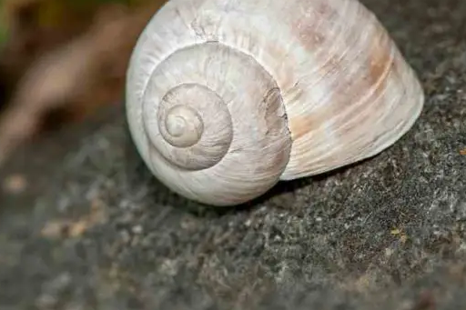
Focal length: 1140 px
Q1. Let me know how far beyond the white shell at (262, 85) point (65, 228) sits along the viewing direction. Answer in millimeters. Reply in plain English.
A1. Seen from the camera, point (65, 228) lies further off than the white shell at (262, 85) by about 35mm.

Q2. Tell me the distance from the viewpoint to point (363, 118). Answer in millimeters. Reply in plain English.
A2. From the viewpoint of this photo, point (363, 118) is 149mm away.

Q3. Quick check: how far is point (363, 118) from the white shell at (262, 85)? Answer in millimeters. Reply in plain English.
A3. The distance separating point (363, 118) and the white shell at (262, 85) is roughly 14mm.

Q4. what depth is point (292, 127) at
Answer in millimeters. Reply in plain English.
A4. Relative to the camera, point (292, 127) sits at a depth of 148mm.

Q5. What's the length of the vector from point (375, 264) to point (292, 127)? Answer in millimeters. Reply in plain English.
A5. A string stretched from point (375, 264) to point (292, 127) would measure 21mm.

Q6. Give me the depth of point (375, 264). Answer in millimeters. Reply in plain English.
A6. Measured from the camera, point (375, 264) is 144mm away.

